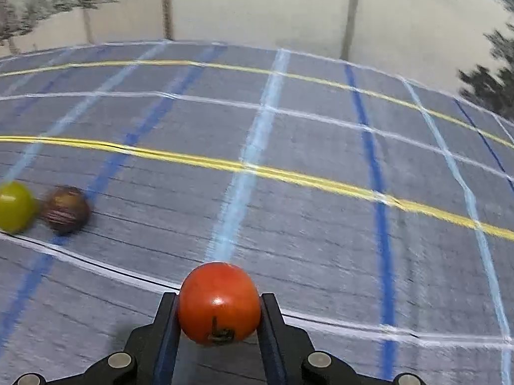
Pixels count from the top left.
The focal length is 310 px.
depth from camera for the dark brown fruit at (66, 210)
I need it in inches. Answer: The depth is 7 inches.
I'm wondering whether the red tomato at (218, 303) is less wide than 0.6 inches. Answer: No
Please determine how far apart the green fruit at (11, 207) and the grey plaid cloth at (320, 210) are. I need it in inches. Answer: Estimated: 8 inches.
